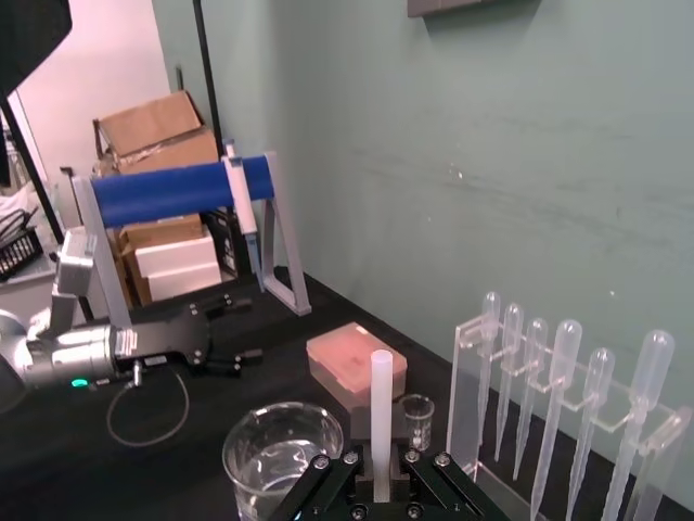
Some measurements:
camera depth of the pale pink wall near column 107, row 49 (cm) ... 219
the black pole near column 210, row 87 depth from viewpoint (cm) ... 110
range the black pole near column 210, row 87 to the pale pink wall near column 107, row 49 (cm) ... 155
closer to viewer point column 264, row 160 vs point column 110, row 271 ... point column 110, row 271
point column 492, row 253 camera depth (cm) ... 84
